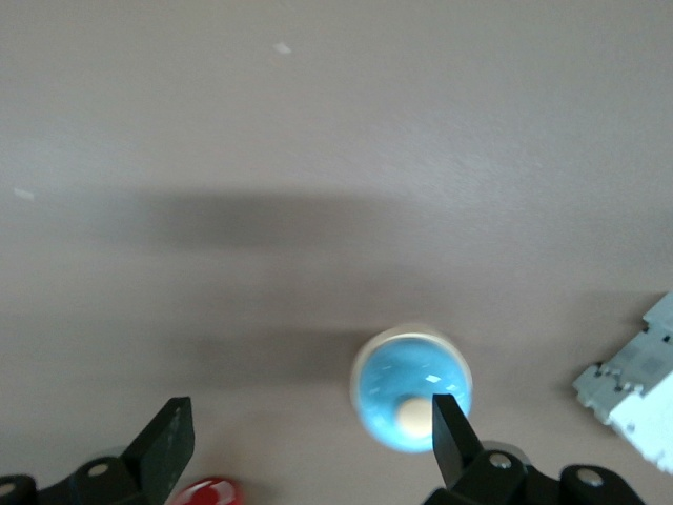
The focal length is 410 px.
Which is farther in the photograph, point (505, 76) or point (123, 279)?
point (123, 279)

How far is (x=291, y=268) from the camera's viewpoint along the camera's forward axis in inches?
8.81

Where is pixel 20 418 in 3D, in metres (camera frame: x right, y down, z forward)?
(-0.194, 0.100, 0.245)

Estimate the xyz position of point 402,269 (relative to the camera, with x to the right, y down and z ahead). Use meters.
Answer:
(0.034, 0.008, 0.220)

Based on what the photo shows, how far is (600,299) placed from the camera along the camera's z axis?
0.708 ft

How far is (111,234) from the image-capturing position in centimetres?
22.7

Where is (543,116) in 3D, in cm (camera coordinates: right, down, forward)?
(10.4, -7.0, 20.6)

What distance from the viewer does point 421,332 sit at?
223mm

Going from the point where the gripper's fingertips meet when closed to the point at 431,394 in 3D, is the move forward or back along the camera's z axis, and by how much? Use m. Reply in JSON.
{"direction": "forward", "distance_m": 0.027}

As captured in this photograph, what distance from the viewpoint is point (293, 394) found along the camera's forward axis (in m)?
0.233

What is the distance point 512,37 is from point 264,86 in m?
0.128

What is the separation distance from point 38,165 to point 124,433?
6.42 inches

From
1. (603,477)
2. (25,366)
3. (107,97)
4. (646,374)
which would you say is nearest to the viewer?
(603,477)

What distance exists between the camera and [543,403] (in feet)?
0.739

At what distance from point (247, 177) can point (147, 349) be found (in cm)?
11.6

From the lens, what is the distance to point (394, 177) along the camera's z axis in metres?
0.214

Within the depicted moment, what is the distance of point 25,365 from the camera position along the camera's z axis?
241 mm

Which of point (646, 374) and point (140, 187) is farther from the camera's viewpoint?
point (140, 187)

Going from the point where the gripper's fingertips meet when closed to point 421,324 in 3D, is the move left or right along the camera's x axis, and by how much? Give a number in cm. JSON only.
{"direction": "right", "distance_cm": 5.6}

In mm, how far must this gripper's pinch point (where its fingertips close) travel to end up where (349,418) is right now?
79

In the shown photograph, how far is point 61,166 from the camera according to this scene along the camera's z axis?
22.4 centimetres

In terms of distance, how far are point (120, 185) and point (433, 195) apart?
0.171m

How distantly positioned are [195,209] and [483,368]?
0.596 ft

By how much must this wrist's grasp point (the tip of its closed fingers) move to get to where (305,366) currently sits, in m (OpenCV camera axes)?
(-0.008, 0.004, 0.067)

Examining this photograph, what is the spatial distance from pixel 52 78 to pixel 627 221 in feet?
1.035

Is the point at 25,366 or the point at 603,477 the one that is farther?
the point at 25,366

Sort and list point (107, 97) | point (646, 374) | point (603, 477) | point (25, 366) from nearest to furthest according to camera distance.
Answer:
point (603, 477) → point (646, 374) → point (107, 97) → point (25, 366)
